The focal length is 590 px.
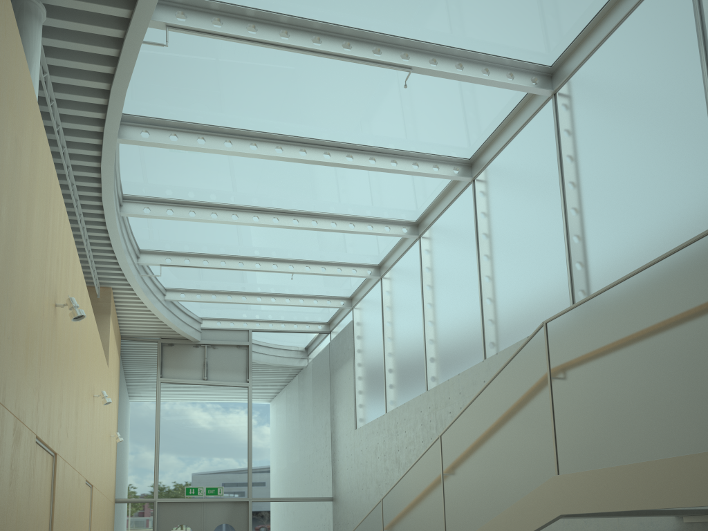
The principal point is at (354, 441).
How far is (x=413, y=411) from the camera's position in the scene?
9.48 metres

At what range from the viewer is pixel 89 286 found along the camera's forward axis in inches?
386

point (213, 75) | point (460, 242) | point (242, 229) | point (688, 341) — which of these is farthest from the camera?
point (242, 229)

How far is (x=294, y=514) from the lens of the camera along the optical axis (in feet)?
43.7

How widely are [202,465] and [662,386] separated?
11.1 metres

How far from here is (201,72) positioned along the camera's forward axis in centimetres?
587

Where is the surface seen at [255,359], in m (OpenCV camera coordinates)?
(-2.28, -1.90, 13.60)

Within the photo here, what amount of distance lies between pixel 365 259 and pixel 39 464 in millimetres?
7769

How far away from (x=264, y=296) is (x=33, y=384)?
8.65 m

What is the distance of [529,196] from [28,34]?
499cm

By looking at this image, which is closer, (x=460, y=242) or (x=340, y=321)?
(x=460, y=242)

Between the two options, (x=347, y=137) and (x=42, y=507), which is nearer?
(x=42, y=507)

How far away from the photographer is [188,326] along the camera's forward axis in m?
12.7

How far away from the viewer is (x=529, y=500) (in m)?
3.90

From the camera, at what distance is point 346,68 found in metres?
5.97

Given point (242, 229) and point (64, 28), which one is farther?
point (242, 229)

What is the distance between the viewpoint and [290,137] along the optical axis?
7010 mm

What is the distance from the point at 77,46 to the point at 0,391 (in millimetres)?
3489

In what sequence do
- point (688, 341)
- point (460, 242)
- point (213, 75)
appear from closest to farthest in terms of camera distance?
point (688, 341), point (213, 75), point (460, 242)

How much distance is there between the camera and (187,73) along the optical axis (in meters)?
5.86

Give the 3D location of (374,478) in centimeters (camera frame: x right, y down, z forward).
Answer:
(39, 70, 1110)

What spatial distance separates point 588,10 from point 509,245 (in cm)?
231

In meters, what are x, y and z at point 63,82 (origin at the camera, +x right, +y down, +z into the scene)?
(-2.56, -3.17, 5.19)
